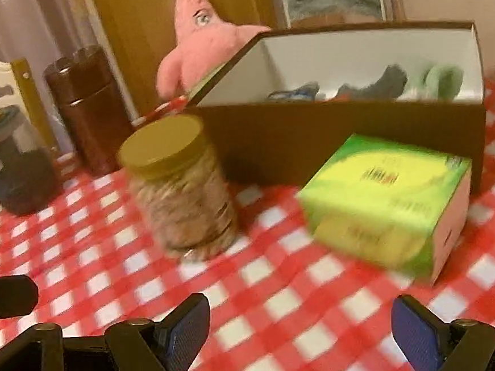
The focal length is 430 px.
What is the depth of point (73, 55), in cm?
58.7
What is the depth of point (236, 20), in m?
0.798
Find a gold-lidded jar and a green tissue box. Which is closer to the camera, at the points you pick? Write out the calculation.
Gold-lidded jar: pixel (180, 186), depth ≈ 40.7 cm
Green tissue box: pixel (387, 200), depth ≈ 34.9 cm
Compare the depths: 34.9 < 40.7
Closer: green tissue box
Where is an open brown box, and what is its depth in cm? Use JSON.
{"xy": [321, 125], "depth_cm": 44.5}
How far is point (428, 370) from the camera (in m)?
0.100
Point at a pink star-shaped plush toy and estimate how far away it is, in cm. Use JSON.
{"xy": [200, 35], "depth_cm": 66.6}
